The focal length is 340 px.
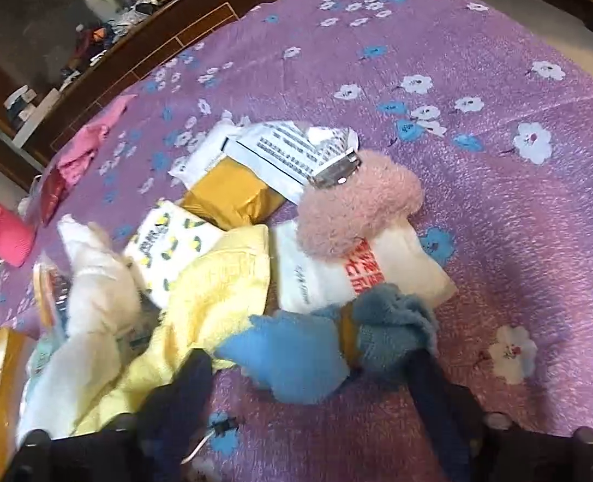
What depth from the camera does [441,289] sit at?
13.1 centimetres

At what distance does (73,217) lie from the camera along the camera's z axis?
38.5cm

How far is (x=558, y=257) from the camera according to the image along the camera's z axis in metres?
0.111

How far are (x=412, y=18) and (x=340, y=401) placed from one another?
339mm

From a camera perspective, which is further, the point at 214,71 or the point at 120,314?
the point at 214,71

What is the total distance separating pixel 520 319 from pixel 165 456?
133 millimetres

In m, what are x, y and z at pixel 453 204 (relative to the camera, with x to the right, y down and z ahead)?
(0.075, -0.019, 0.149)

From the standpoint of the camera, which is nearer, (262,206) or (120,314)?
(120,314)

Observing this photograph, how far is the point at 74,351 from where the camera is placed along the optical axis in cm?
12.2

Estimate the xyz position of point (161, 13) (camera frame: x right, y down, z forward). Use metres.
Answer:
(-0.443, -0.747, 0.844)

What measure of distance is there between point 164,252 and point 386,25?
0.297 m

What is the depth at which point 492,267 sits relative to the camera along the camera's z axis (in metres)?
0.125

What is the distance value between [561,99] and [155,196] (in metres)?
0.331

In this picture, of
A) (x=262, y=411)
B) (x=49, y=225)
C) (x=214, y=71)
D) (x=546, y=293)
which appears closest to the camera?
(x=546, y=293)

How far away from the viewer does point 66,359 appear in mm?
117

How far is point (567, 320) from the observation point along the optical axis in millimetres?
98

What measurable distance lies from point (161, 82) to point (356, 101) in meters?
0.399

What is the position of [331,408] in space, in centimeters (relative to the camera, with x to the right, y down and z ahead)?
(1.4, 7.0, 12.9)

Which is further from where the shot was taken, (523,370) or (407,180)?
(407,180)

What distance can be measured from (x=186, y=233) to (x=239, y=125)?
0.428 feet

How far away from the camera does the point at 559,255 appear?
0.111 m

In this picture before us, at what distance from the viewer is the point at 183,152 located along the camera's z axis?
12.33 inches

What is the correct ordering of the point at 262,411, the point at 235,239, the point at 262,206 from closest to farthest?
the point at 262,411 → the point at 235,239 → the point at 262,206
